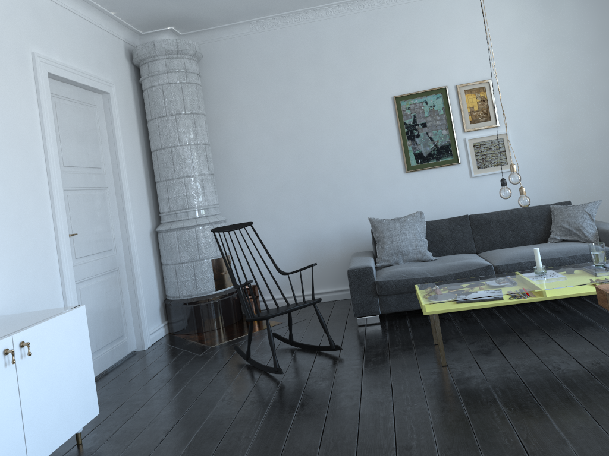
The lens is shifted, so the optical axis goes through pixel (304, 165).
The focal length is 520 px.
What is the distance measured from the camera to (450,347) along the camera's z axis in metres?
3.48

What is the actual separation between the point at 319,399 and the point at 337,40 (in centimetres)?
377

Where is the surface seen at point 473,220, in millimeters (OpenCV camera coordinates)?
(1618, 526, 5008)

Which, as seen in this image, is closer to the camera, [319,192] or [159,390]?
[159,390]

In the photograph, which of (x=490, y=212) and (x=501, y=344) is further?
(x=490, y=212)

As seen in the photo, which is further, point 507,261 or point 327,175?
point 327,175

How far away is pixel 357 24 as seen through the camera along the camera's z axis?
559cm

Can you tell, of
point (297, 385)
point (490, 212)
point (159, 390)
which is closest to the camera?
point (297, 385)

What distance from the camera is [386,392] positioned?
2.91 metres

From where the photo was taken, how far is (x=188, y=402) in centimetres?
322

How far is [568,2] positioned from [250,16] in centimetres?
325

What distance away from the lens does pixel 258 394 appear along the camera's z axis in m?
3.18

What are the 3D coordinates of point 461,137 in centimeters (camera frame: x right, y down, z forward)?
(162, -29, 541)

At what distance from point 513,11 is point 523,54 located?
1.49 feet

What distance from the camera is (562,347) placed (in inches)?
125

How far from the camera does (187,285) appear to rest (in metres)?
5.05

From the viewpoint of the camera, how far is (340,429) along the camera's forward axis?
255cm

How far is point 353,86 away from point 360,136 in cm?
54

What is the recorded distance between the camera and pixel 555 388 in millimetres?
2637

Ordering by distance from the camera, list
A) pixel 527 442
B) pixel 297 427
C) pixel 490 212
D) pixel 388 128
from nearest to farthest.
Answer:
pixel 527 442, pixel 297 427, pixel 490 212, pixel 388 128

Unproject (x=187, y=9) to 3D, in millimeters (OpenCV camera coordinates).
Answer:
(-1134, -1515, 5081)

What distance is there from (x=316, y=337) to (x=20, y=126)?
2693mm

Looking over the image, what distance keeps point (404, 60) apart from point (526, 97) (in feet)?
4.24
